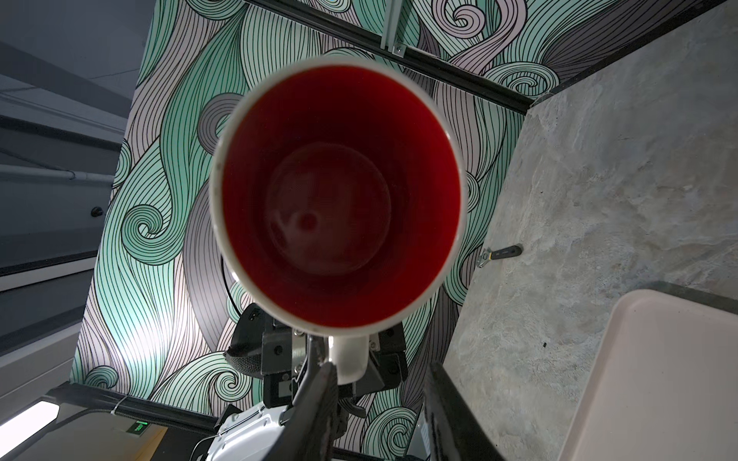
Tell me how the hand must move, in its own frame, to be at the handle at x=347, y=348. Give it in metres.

Left 0.012 metres / up 0.000 metres / forward 0.011 metres

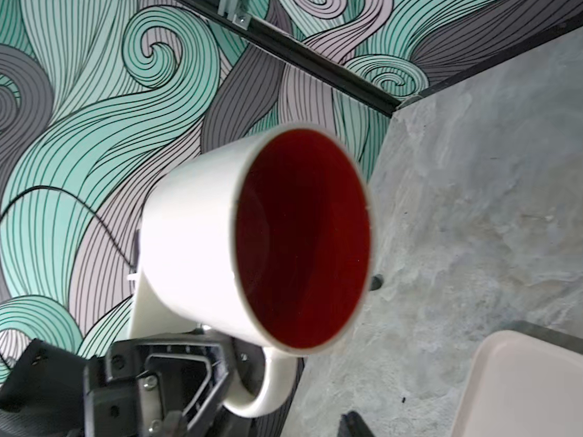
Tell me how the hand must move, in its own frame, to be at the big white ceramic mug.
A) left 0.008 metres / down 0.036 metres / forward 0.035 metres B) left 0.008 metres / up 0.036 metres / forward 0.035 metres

B

